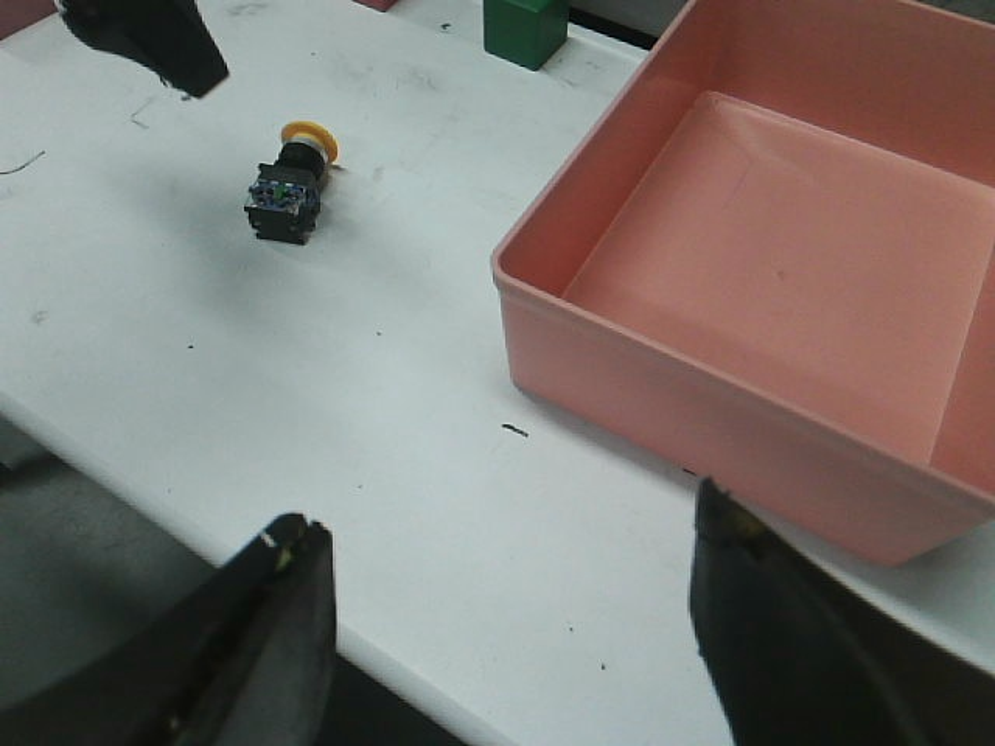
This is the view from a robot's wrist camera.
How far must the arm move sideways so the gripper is aligned with the pink bin at (748,280)?
A) left 151 mm B) right 151 mm
B) right 151 mm
Tell me how the hand must move, in its own frame, to be at the yellow cap.
A) left 126 mm, up 32 mm, forward 421 mm B) left 126 mm, down 32 mm, forward 421 mm C) right 126 mm, down 32 mm, forward 421 mm D) right 126 mm, up 32 mm, forward 421 mm
A) left 126 mm, up 32 mm, forward 421 mm
Along the approach vector, what's the offset from the TCP to the pink bin at (748,280)?
A) 757 mm B) 360 mm
B) 360 mm
